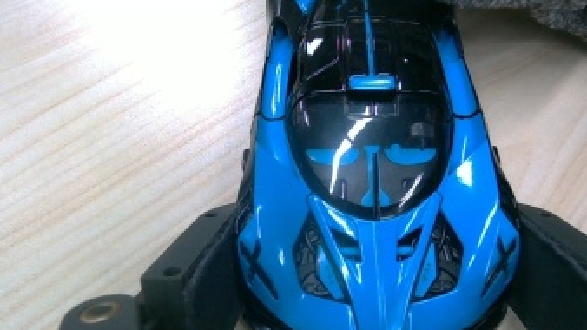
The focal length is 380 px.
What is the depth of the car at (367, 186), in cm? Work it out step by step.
True span: about 5.9 cm
Endpoints: (242, 186), (507, 186)
Span in pixels = 507 - 242 = 265 px
Depth = focal length * true span / span in pixels = 380 * 5.9 / 265 = 8.5 cm
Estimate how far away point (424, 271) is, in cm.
7.6
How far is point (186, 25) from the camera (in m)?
0.162
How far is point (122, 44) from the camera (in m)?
0.155
